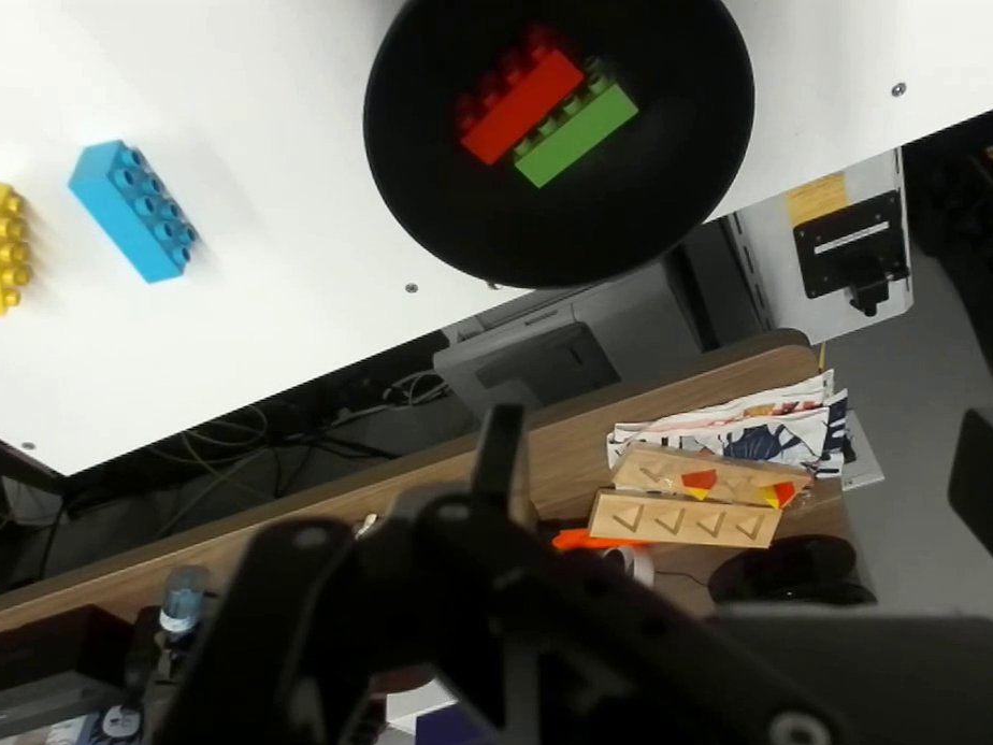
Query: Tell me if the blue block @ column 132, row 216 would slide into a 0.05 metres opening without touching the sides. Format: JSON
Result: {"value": true}
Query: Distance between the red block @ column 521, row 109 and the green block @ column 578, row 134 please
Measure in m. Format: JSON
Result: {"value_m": 0.031}
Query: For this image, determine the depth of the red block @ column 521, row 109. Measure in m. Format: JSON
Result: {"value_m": 0.364}
